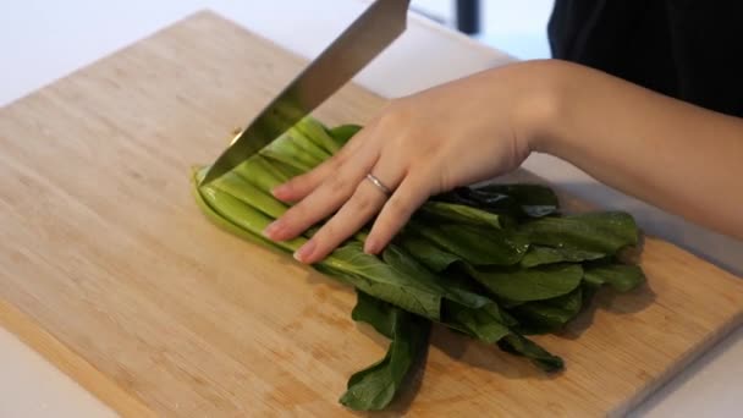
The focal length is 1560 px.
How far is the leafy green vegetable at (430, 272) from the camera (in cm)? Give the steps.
Edge pixels: (194, 176), (586, 304)
True size ≈ 24.5 cm
Size in the image = sqrt((586 - 194)^2 + (304 - 176)^2) = 412 px
Distance from the camera = focal length * true size / size in the image = 1560 * 24.5 / 412 = 92.8 cm
